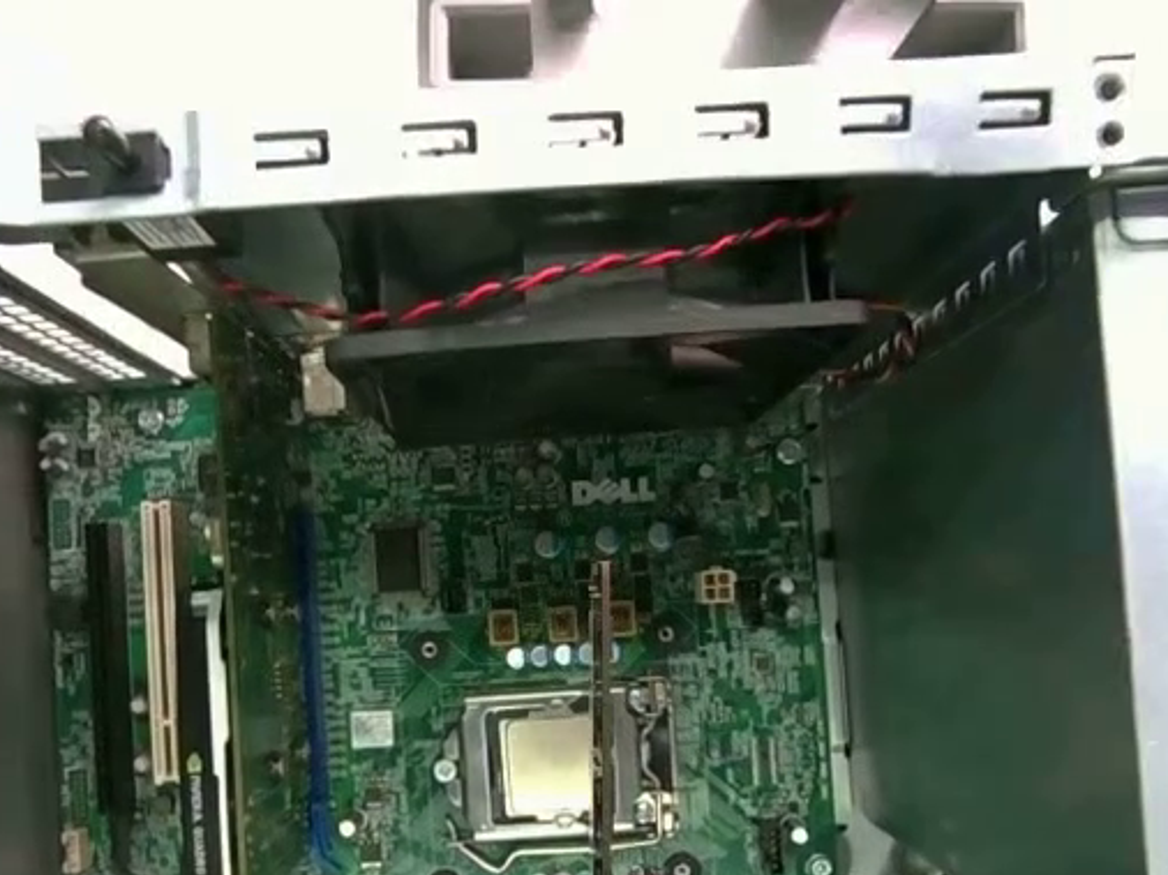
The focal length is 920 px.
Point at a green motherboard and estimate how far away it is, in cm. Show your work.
Pixel: (375, 601)
Endpoints: (58, 724), (819, 665)
Span in pixels = √((819 − 58)² + (724 − 665)²) = 763 px
Actual span ≈ 24.3 cm
Distance = focal length × actual span ÷ span in pixels = 920 × 24.3 ÷ 763 = 29.3 cm
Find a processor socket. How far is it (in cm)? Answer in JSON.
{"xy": [522, 744], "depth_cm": 28.5}
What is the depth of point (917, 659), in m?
0.24
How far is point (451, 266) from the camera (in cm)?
15.4
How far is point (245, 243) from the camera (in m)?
0.16
